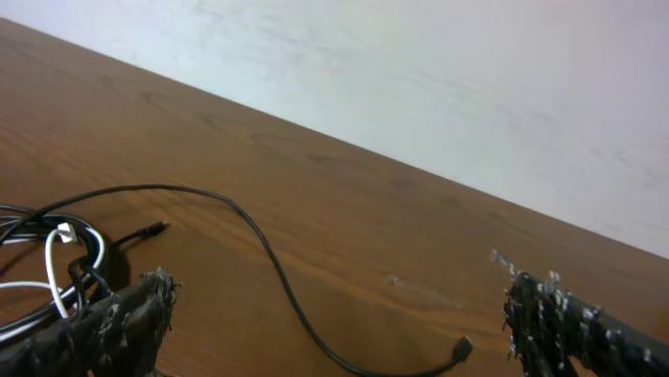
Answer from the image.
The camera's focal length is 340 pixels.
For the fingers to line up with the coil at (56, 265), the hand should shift 221 mm to the left.
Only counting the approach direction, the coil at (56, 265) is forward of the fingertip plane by 145 mm.
